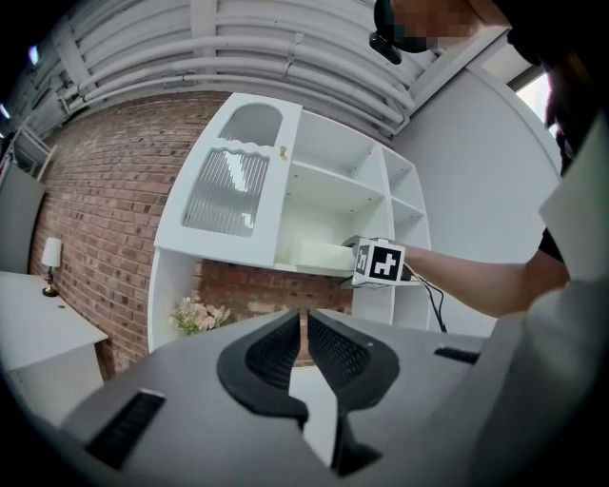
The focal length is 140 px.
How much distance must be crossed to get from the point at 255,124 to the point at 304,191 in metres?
0.303

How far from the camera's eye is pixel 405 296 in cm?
62.5

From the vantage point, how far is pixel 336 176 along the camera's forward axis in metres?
0.448

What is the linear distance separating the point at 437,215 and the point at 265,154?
1161 mm

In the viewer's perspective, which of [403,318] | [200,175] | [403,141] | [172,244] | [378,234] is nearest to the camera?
[172,244]

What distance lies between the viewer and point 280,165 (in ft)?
1.237

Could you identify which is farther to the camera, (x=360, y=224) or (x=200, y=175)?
(x=360, y=224)

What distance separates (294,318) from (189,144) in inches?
41.58

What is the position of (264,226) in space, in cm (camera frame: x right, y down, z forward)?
(-9.6, -3.5, 33.4)

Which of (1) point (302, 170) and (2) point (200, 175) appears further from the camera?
(1) point (302, 170)

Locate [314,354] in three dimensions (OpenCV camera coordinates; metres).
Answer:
(0.008, 0.088, 0.094)

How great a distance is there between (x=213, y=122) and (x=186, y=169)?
208 millimetres

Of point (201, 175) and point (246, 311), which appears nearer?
point (201, 175)

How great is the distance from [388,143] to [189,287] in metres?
1.961

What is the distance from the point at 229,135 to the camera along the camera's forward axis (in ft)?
1.164

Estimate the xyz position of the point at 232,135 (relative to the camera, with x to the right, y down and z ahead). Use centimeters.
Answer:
(-22.2, -32.8, 35.7)

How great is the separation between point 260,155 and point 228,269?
47.3 cm

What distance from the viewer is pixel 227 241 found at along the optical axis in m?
0.306

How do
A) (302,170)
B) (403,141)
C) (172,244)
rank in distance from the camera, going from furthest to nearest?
(403,141) > (302,170) > (172,244)

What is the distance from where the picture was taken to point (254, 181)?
35.3 centimetres

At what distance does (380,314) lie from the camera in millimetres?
454

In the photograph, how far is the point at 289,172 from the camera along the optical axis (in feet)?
1.485

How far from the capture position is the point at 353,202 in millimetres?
590
